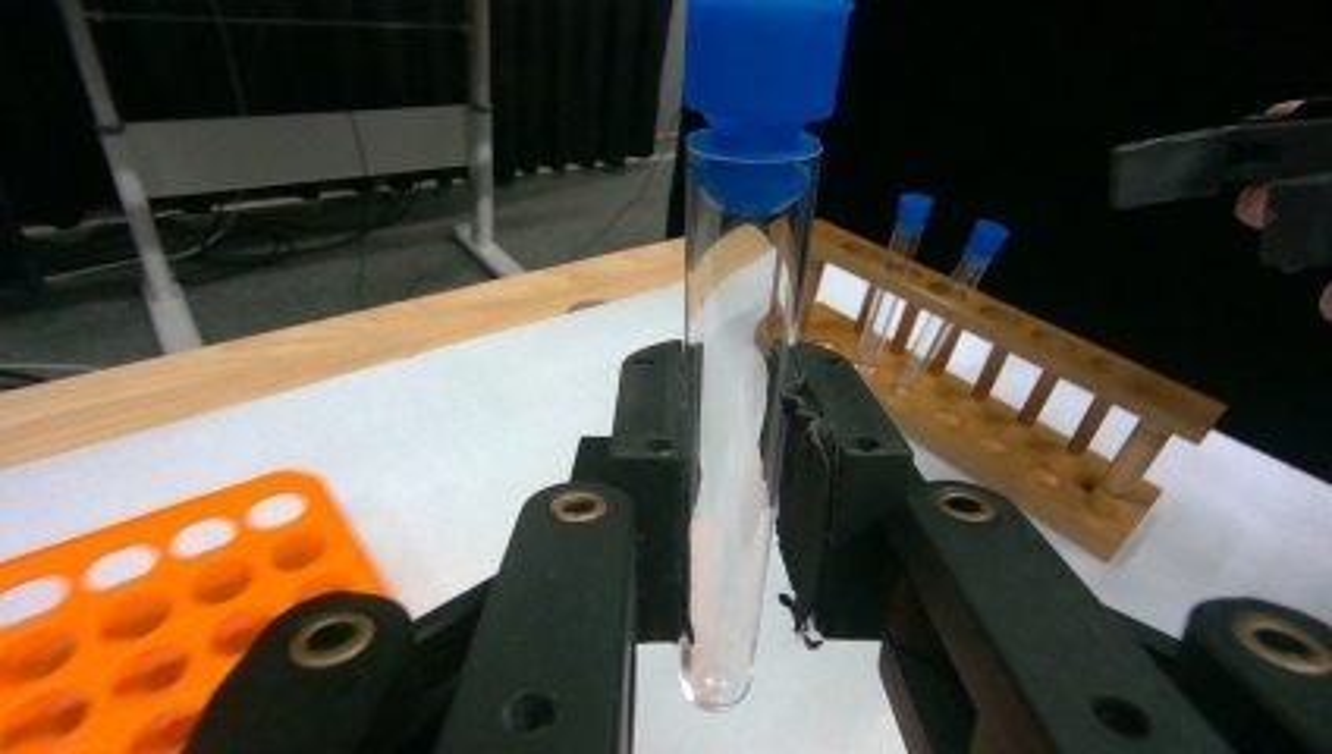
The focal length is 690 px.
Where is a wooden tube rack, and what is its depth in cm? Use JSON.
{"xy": [1085, 494], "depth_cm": 35.7}
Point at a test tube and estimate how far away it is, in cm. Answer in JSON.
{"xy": [912, 205], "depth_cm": 37.0}
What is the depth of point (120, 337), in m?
1.396
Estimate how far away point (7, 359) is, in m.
1.292
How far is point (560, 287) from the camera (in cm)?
54.4
